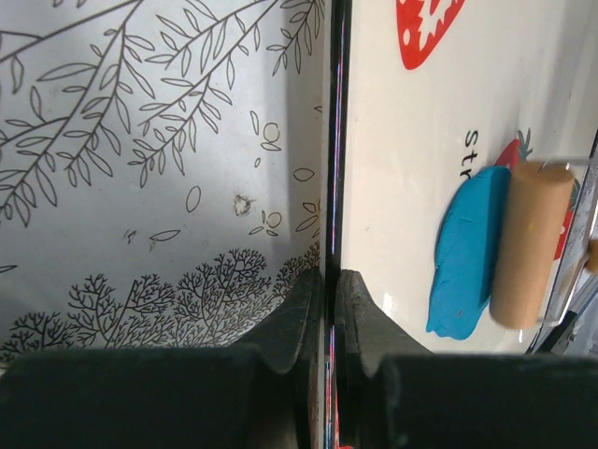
Depth comparison of point (252,245) and point (89,40): the farther is point (252,245).
Of the pair point (462,100) and point (237,134), the one farther out is point (462,100).
Between point (89,40) and point (452,164), the distance is one hundred fifty-two millimetres.
In this image, the depth of point (82,220) is roughly ninety-nine millimetres.
